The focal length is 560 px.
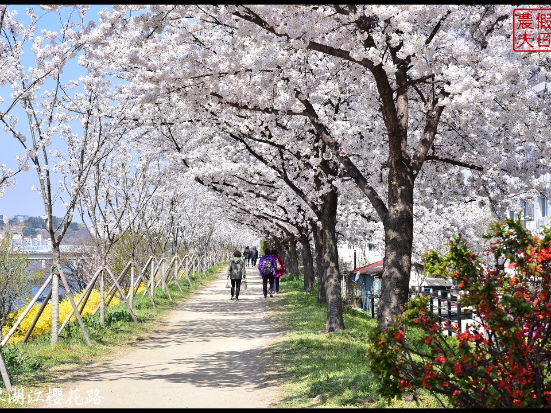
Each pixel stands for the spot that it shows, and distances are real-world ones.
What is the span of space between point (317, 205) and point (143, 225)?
33.4 ft

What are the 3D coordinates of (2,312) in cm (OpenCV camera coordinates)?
(-1120, 434, 2305)

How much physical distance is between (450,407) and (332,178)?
6883 millimetres

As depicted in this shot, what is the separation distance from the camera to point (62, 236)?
33.5 feet

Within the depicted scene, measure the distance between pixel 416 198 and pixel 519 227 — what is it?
32.8ft

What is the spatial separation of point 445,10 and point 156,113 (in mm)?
7979

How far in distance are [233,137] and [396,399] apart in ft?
27.0

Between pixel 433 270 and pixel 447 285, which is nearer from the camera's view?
pixel 433 270

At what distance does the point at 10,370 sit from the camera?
7518mm

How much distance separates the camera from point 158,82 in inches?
334

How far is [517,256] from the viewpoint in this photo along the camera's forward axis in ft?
15.0

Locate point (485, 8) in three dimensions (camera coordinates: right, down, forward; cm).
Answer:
(305, -289, 823)

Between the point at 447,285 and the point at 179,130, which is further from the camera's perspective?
the point at 447,285

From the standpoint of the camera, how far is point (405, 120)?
26.1 feet

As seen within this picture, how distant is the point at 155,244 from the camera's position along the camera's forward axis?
22.9 meters

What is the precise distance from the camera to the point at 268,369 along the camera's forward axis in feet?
28.8

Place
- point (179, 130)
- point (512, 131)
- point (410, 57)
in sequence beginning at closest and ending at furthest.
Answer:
1. point (410, 57)
2. point (512, 131)
3. point (179, 130)

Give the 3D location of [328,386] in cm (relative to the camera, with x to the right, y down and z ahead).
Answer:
(63, 216, 674)

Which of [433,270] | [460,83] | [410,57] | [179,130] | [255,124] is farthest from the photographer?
[179,130]

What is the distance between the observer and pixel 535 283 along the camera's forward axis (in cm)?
455

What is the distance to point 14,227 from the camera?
26.8 meters

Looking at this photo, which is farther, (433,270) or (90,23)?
(90,23)

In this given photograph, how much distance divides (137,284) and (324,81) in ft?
28.8
